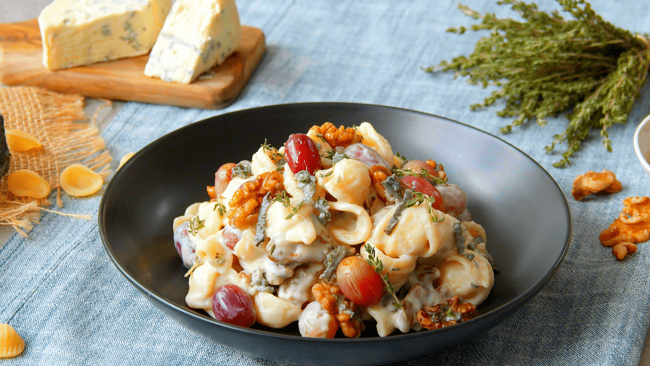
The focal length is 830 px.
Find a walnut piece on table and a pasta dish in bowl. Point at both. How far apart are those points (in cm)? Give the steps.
Walnut piece on table: at (595, 184), depth ~ 47.3 cm
Pasta dish in bowl: at (345, 233), depth ~ 37.0 cm
Offset across the image ~ 14.6 cm
Depth offset = 47.3 - 37.0 = 10.3 cm
Straight-line distance = sqrt(offset across the image**2 + depth offset**2) = sqrt(14.6**2 + 10.3**2) = 17.9 cm
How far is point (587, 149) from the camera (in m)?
0.530
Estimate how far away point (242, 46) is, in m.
0.632
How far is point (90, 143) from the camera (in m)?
0.542
